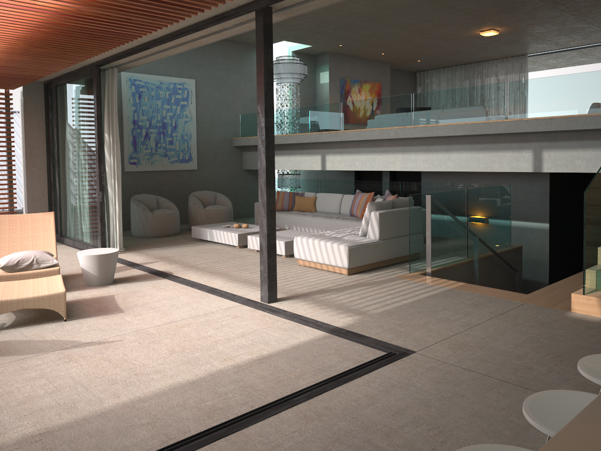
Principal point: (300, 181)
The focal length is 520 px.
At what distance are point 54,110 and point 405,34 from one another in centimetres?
775

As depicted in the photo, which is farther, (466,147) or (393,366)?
(466,147)

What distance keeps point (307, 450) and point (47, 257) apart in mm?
4375

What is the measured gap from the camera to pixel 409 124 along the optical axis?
29.5 ft

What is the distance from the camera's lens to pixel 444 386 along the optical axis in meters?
3.27

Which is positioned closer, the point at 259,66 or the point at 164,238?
the point at 259,66

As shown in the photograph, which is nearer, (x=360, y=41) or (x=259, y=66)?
(x=259, y=66)

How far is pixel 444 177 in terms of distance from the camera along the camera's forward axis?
1054cm

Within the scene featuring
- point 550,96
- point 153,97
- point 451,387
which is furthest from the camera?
point 153,97

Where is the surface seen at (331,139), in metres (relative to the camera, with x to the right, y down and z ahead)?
(0.60, -0.83, 10.12)

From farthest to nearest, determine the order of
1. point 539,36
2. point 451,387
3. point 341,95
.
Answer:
point 341,95
point 539,36
point 451,387

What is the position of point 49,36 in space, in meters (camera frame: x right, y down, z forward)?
(-2.62, -1.51, 5.41)

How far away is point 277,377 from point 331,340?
0.81 meters

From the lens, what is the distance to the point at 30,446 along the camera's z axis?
2.69m

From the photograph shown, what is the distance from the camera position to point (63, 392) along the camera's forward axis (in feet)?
10.9

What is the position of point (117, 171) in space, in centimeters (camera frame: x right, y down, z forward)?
(-293, -17, 830)

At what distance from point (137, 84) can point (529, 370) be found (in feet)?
31.2

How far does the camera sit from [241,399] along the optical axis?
3185 millimetres

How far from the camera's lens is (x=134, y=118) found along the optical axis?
35.6ft

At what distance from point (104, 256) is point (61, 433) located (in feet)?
11.2

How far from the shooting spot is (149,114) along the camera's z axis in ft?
36.4

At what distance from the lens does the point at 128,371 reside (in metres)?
3.63

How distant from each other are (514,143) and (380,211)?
256cm
